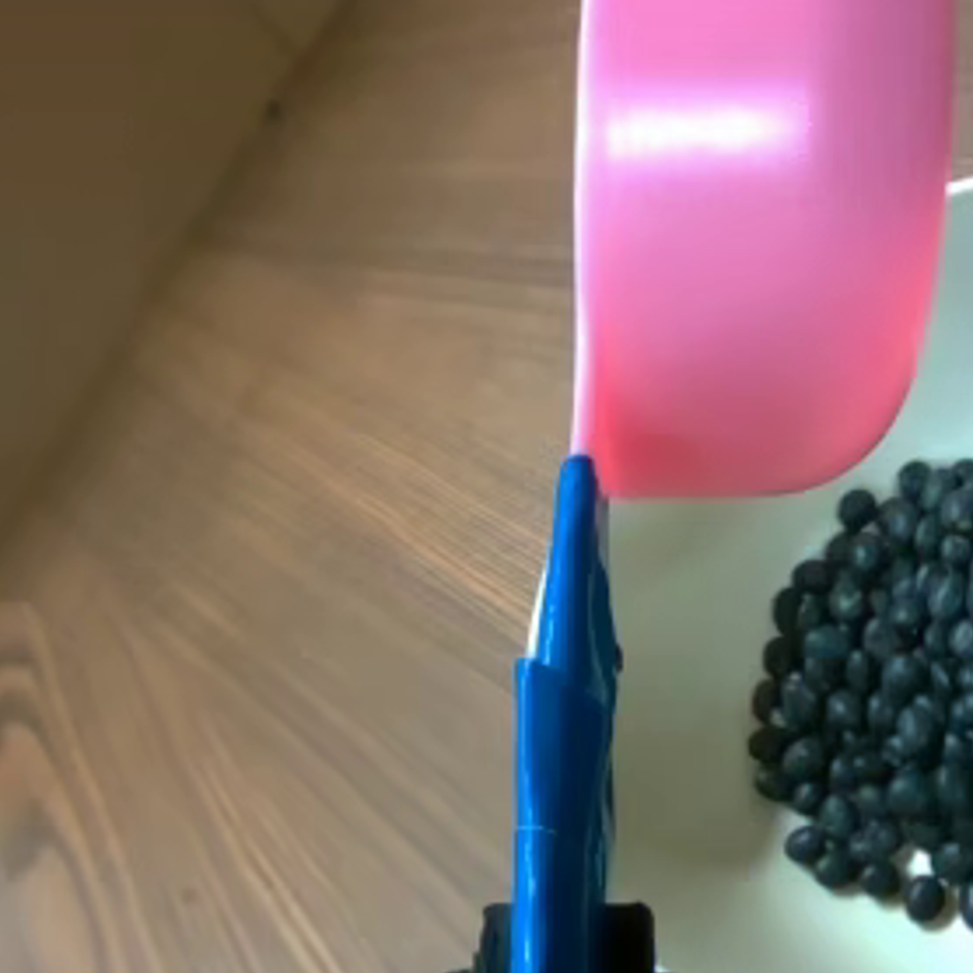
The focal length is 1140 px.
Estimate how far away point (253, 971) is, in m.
0.440
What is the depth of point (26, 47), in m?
0.744
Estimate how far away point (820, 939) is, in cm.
23.3
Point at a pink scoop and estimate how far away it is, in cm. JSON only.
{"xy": [764, 162], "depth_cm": 10.9}
